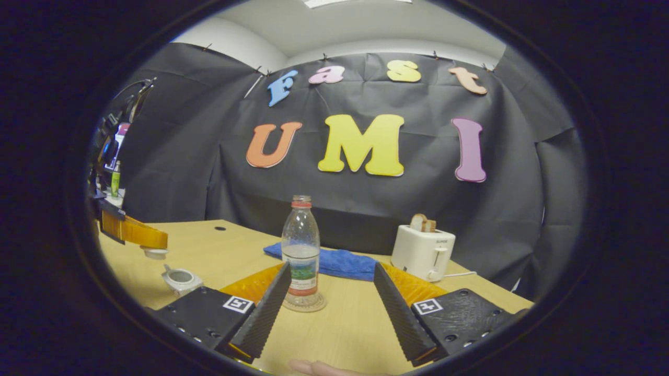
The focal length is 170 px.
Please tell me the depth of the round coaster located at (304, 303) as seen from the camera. 23.9 centimetres
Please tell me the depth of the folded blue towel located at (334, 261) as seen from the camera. 43.9 centimetres
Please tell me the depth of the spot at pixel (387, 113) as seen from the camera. 67.8 centimetres
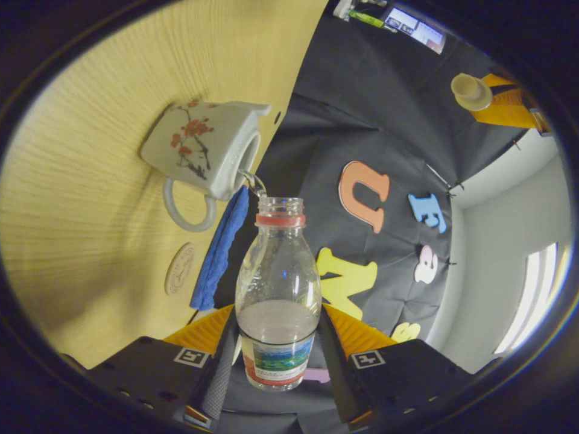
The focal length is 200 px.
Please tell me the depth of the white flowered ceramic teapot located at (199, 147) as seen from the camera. 7.0 centimetres
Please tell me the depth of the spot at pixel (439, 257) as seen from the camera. 102.8 centimetres
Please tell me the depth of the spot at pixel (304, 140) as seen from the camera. 87.1 centimetres
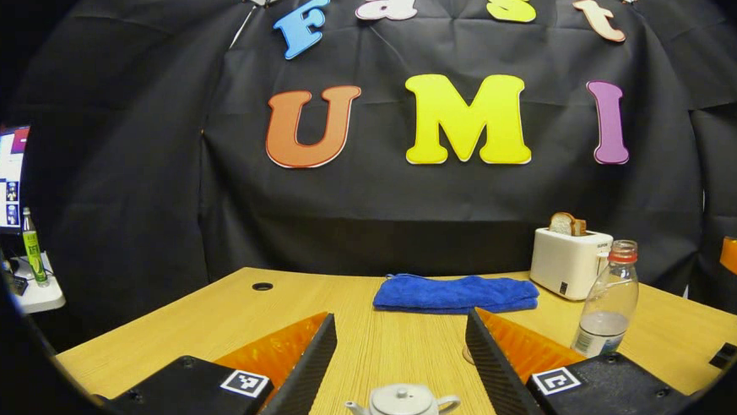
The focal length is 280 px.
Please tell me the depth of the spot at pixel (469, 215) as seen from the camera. 64.9 centimetres
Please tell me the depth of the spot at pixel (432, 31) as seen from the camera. 67.0 centimetres
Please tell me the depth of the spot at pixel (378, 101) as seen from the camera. 72.2 centimetres
